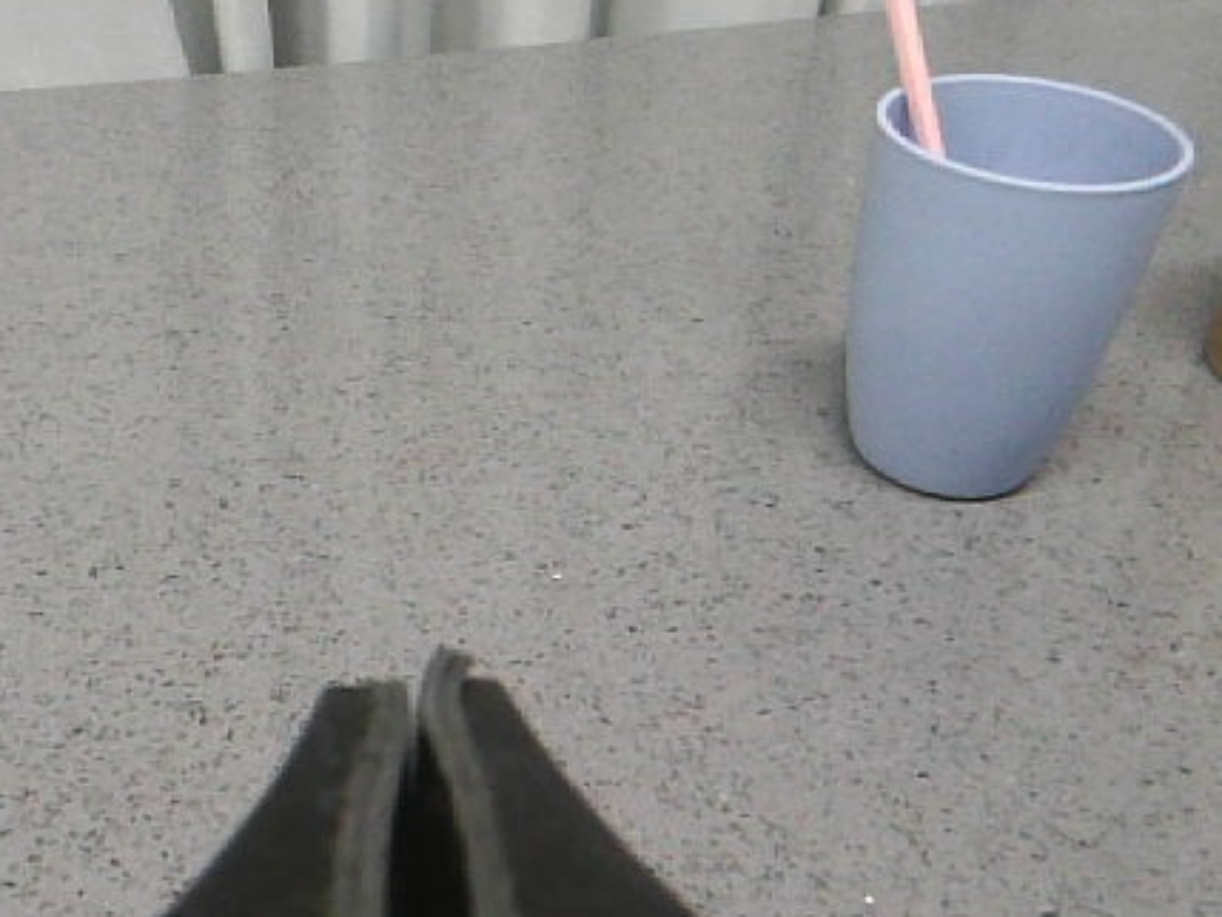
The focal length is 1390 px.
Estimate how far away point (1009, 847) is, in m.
0.308
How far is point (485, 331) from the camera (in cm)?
49.0
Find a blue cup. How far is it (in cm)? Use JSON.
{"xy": [1006, 249], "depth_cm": 35.4}
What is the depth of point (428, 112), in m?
0.656
